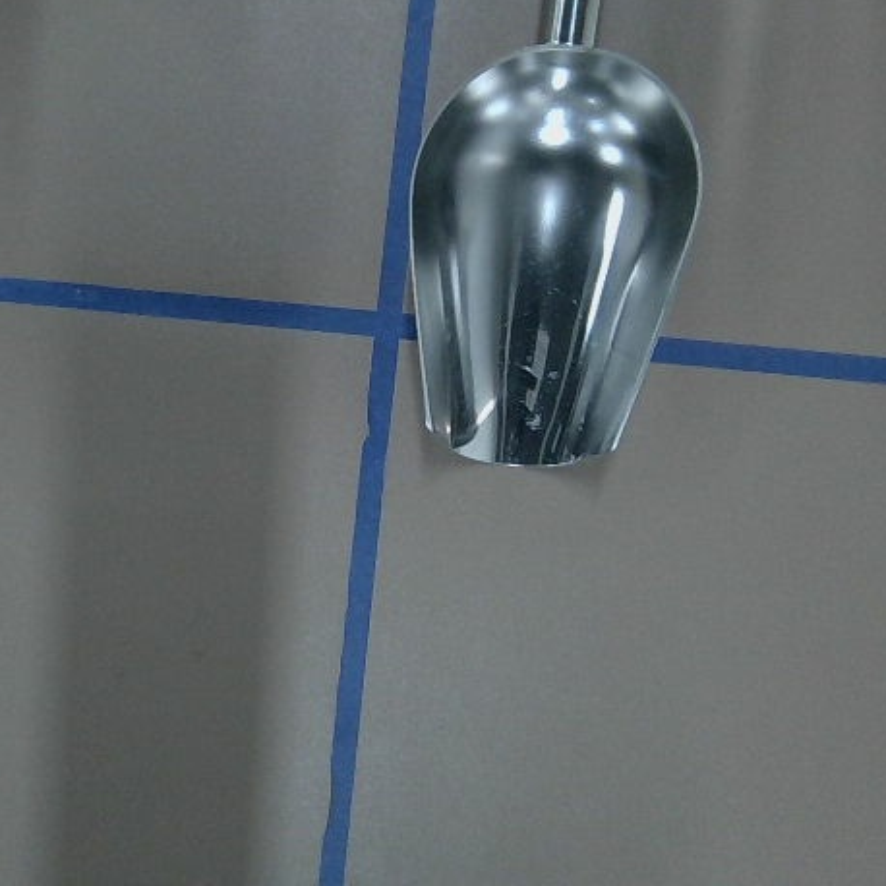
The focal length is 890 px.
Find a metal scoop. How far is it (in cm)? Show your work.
Pixel: (558, 175)
Edges: (413, 211), (695, 211)
Size in the image = 695 - 413 = 282 px
Physical size ~ 9.4 cm
Distance = focal length * physical size / size in the image = 890 * 9.4 / 282 = 29.7 cm
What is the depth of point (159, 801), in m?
0.36
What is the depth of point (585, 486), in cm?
34.4
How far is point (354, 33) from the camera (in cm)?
34.1
